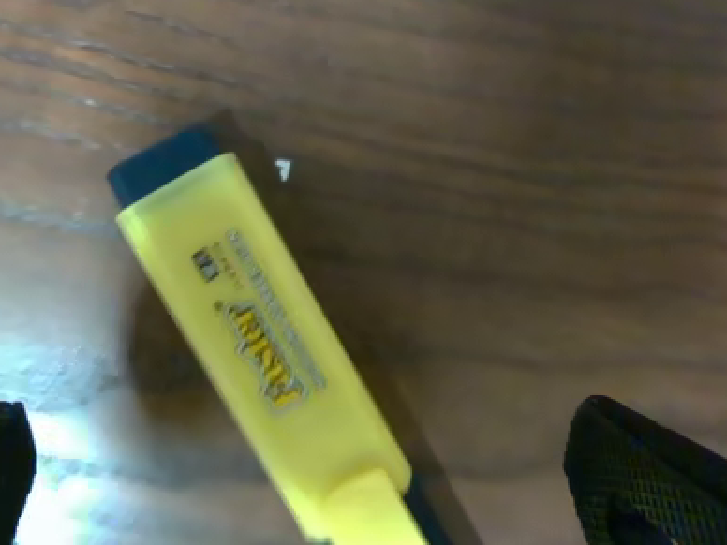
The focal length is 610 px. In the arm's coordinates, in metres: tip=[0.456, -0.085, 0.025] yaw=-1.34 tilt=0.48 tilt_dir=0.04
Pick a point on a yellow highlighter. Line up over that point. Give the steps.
Yellow highlighter: at (242, 321)
Going straight down, the gripper lands at: (280, 411)
Offset right in the picture ≈ -0.008 m
Offset up in the picture ≈ 0.017 m
Picture right, in the arm's axes = (cos(yaw), sin(yaw)) = (cos(-1.34), sin(-1.34)) = (0.229, -0.973)
Picture up, in the arm's axes = (-sin(yaw), cos(yaw)) = (0.973, 0.229)
Move = offset right · picture right + offset up · picture up = -0.008 · (0.229, -0.973) + 0.017 · (0.973, 0.229) = (0.015, 0.012) m
New position = tip + move = (0.456, -0.085) + (0.015, 0.012) = (0.471, -0.073) m
Length of the move = √(0.015² + 0.012²) = 0.019 m
Lined up already (within 0.02 m)? 0.019 < 0.02, so yes
